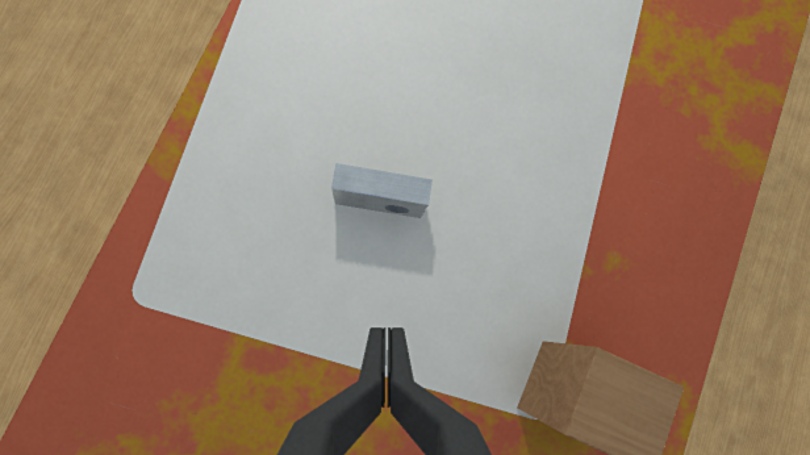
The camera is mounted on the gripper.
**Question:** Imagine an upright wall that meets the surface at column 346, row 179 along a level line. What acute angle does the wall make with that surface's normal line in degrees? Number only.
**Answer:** 0

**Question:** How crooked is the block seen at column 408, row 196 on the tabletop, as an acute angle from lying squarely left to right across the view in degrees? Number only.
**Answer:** 8

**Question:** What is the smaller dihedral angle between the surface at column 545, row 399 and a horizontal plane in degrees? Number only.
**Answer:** 90

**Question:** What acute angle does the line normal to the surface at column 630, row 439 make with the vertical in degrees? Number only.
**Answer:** 0

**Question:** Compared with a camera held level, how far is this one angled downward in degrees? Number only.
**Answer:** 76

